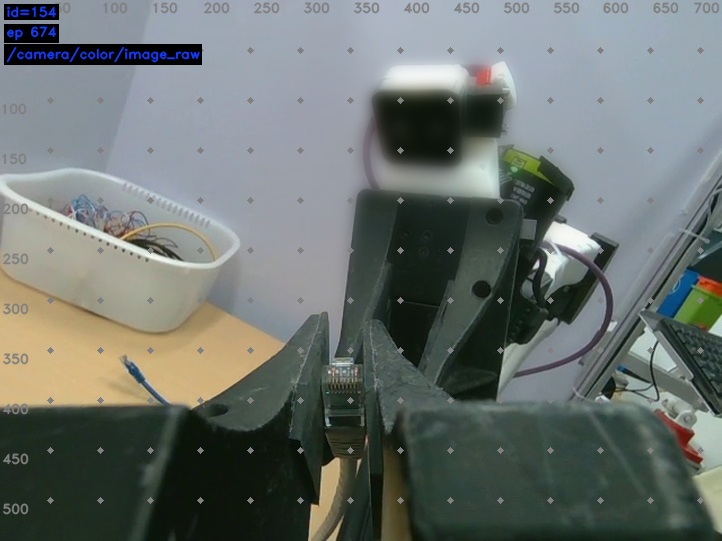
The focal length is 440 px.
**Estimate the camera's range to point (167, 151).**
Around 87.5 cm.

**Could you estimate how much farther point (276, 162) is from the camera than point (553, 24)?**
Around 13.3 cm.

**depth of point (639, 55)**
Around 70.5 cm.

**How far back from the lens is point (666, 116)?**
Around 72.0 cm.

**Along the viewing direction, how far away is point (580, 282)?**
Around 50.7 cm.

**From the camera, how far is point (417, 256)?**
Around 20.3 cm.

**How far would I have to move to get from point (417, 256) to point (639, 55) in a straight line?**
Around 74.0 cm.

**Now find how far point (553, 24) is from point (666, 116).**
Around 24.1 cm.

